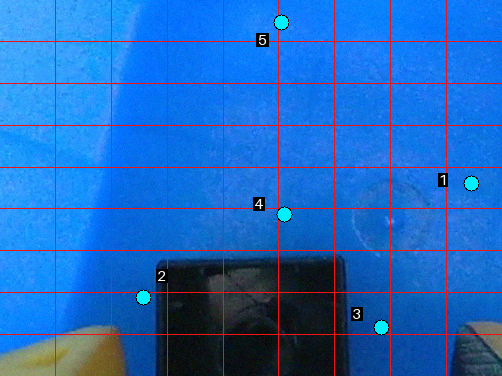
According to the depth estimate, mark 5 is 127 millimeters from the camera.
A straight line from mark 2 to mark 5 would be 65 millimeters long.
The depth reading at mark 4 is 122 millimeters.
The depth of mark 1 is 118 millimeters.
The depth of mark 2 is 124 millimeters.
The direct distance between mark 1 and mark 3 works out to 34 millimeters.
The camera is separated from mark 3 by 118 millimeters.
